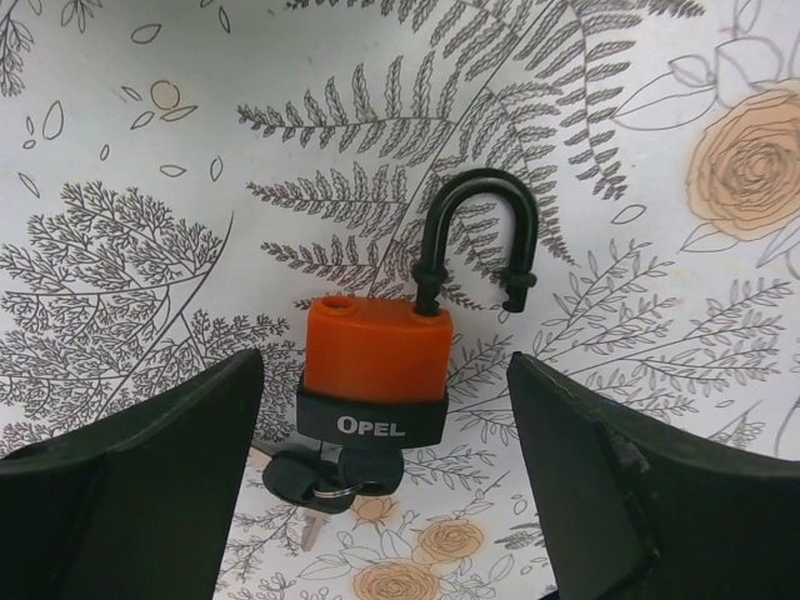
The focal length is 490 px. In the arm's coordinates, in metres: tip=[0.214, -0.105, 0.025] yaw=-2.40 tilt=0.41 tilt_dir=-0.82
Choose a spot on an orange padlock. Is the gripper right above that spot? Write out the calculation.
Orange padlock: pixel (376, 355)
Where the gripper would land: (385, 363)
Offset right in the image ≈ -0.003 m
Offset up in the image ≈ 0.009 m
Image right, in the arm's axes = (cos(yaw), sin(yaw)) = (cos(-2.40), sin(-2.40)) = (-0.737, -0.675)
Image up, in the arm's axes = (-sin(yaw), cos(yaw)) = (0.675, -0.737)
Move = offset right × image right + offset up × image up = -0.003 × (-0.737, -0.675) + 0.009 × (0.675, -0.737) = (0.008, -0.005) m
Goal = tip + move = (0.214, -0.105) + (0.008, -0.005) = (0.222, -0.110) m
Length of the move = √(0.008² + (-0.005)²) = 0.009 m
Lined up (within 0.02 m)? 0.009 < 0.02, so yes
